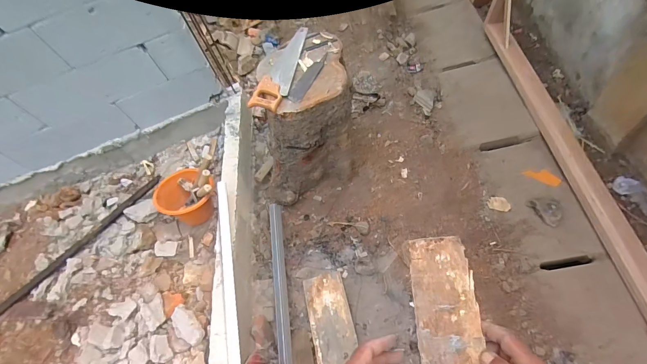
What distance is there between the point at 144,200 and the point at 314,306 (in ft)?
3.297

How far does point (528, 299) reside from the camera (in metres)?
1.277

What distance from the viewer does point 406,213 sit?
1492 millimetres

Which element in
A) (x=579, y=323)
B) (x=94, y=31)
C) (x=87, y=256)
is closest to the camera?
(x=579, y=323)

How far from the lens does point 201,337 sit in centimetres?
121.4

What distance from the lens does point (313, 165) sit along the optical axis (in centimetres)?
142.9

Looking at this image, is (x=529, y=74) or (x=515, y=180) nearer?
(x=515, y=180)

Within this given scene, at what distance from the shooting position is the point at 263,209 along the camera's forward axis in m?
1.599

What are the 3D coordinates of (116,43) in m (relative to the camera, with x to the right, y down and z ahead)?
(-0.886, -0.591, 1.395)

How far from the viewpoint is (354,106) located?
185.5 centimetres

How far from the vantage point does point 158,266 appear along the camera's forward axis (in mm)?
1441

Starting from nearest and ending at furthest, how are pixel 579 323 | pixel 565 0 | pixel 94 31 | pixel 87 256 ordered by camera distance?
pixel 579 323
pixel 94 31
pixel 87 256
pixel 565 0

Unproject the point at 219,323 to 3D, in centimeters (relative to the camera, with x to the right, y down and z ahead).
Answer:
(-35.4, 48.0, 110.3)

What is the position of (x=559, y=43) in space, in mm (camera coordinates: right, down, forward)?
(1296, -759, 1791)

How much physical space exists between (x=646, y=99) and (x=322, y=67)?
1.279 metres

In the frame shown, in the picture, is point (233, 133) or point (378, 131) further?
point (378, 131)

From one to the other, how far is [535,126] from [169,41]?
1.792m

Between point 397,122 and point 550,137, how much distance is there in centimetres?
72.3

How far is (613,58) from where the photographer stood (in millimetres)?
1423

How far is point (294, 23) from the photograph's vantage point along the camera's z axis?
7.684 ft

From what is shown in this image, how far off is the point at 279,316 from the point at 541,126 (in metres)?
1.500

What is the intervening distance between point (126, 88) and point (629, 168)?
7.737ft

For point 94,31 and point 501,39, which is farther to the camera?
point 501,39
